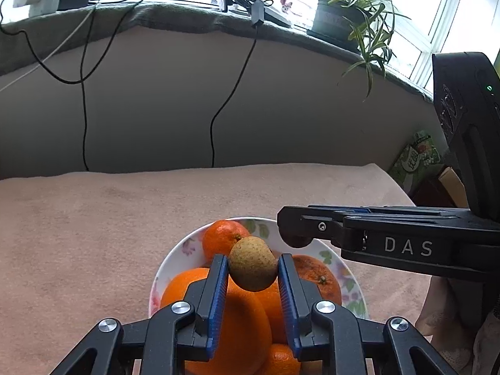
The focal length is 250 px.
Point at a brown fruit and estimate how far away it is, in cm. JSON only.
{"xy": [252, 261], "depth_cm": 11.5}
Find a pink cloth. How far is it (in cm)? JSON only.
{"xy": [61, 252], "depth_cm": 17.4}
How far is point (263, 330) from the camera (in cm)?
12.5
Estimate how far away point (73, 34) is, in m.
0.217
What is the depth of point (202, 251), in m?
0.201
